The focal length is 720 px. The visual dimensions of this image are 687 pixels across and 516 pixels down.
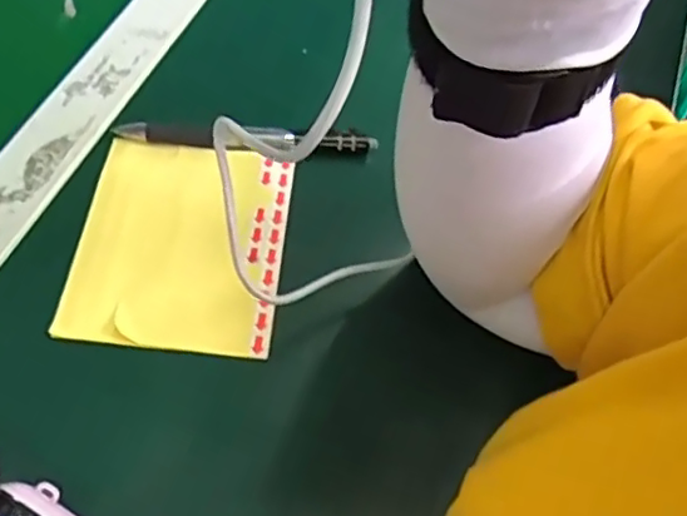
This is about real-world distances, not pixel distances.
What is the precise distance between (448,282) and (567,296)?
0.054m

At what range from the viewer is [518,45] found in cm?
18.6

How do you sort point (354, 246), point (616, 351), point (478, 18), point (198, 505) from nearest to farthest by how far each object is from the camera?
point (478, 18)
point (616, 351)
point (354, 246)
point (198, 505)

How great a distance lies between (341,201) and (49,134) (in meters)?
0.163

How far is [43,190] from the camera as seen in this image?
37.5cm

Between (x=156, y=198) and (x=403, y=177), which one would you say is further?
(x=156, y=198)

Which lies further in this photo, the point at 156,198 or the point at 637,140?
the point at 156,198

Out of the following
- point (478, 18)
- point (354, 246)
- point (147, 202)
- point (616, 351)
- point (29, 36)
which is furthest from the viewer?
point (29, 36)

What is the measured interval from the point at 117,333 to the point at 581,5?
9.65 inches

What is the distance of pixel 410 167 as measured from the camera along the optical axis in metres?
0.282

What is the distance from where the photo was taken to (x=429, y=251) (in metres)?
0.307

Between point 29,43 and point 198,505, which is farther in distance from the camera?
point 29,43

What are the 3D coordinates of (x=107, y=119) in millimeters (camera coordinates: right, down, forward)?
(-131, -77, 402)

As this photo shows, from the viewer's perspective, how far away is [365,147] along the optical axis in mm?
399

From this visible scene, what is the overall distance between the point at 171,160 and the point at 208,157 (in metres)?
0.020

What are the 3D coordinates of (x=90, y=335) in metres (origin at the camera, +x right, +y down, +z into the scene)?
(-0.116, 0.036, 0.334)

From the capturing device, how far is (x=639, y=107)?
0.963 feet

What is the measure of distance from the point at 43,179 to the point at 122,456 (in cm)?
28.7

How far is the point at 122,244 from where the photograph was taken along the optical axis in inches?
14.19

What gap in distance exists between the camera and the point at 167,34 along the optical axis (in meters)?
0.447

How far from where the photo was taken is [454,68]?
0.201 m

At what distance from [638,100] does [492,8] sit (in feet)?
0.465

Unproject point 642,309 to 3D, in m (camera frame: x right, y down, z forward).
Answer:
(0.101, 0.018, 0.243)
